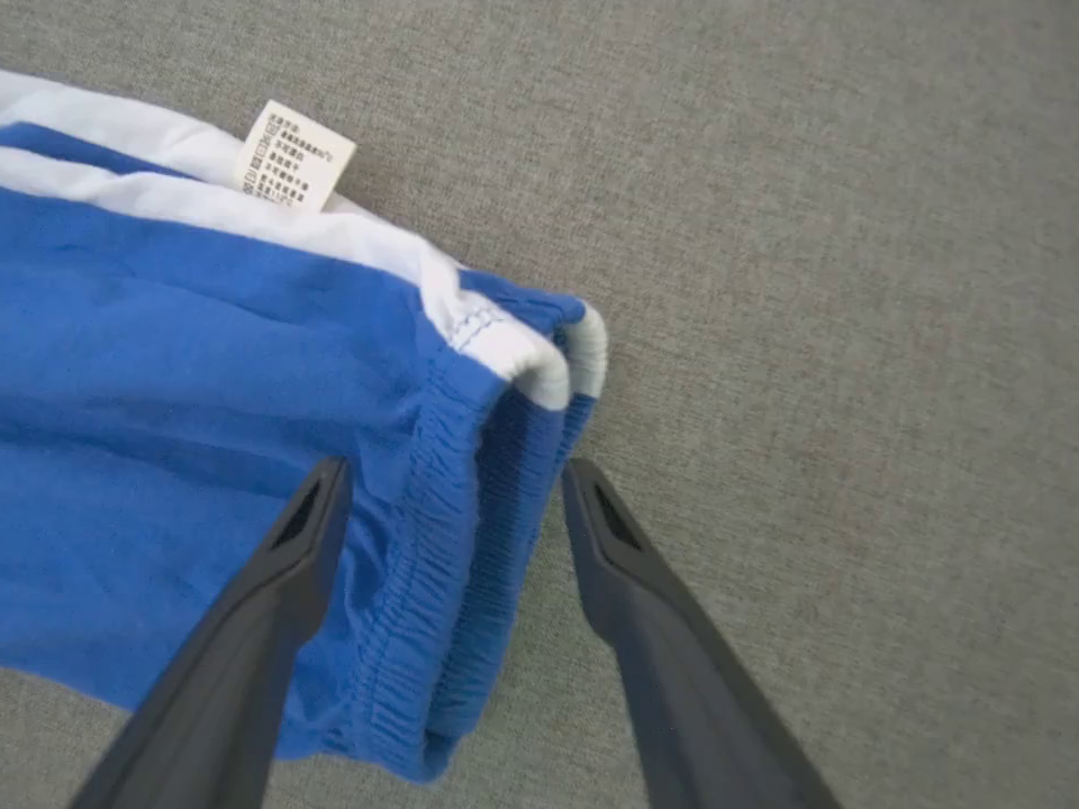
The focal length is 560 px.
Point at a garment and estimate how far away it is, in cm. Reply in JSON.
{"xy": [73, 344], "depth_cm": 12.7}
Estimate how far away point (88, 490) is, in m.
0.134
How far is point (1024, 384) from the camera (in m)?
0.153
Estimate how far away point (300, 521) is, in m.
0.088
